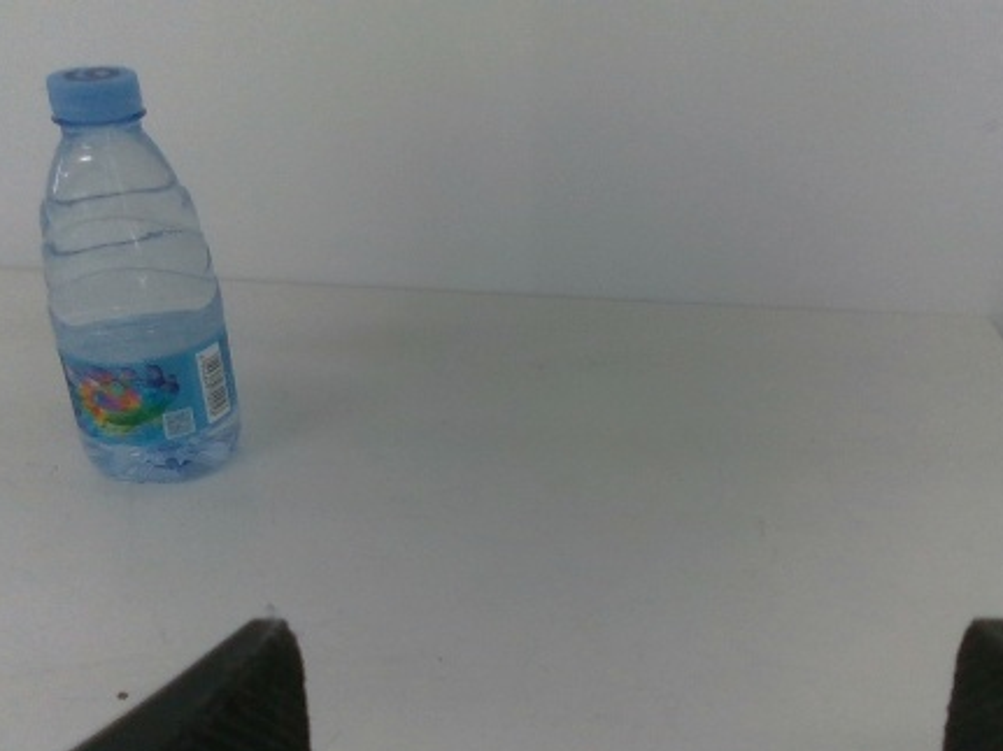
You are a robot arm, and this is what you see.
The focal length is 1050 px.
**Looking at this picture, how long is the bottle? Reply in plain English.**
The longest visible dimension of the bottle is 0.163m.

